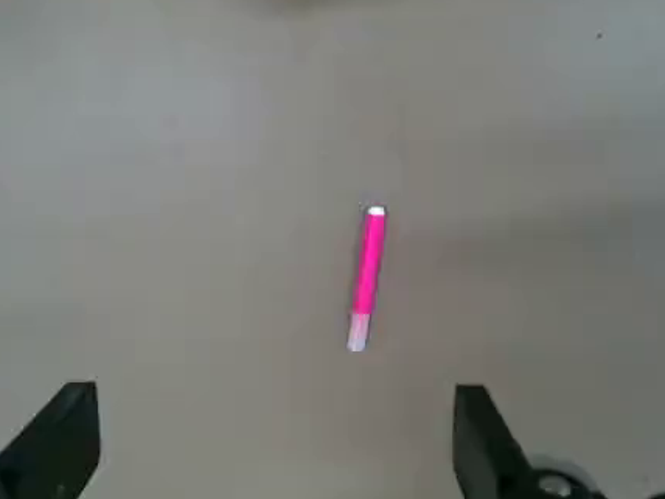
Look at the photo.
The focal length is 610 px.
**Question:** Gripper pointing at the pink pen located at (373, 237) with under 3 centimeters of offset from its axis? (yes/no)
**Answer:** No.

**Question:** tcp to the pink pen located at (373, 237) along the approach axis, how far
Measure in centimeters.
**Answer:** 37.3

